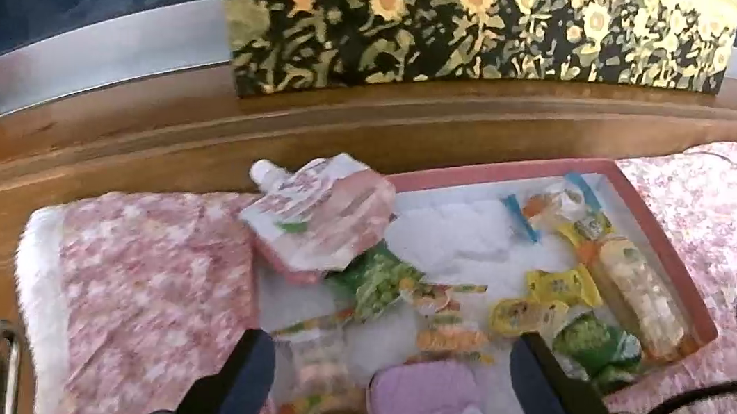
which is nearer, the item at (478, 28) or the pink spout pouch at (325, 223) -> That's the pink spout pouch.
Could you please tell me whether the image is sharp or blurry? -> The image is rather soft and blurry, so fine details and any printed text are hard to make out.
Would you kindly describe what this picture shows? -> A shallow white tray with a pinkish-red rim holds assorted wrapped snacks, a pouch with a white cap and a purple item, resting on pink floral fabric in front of a brown ledge, with dark gripper fingers at the bottom edge.
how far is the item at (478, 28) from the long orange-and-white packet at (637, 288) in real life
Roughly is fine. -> Roughly 210 mm.
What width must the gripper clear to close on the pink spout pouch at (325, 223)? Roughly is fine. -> Best guess: 78 mm.
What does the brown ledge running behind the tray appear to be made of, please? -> It appears to be made of polished wood.
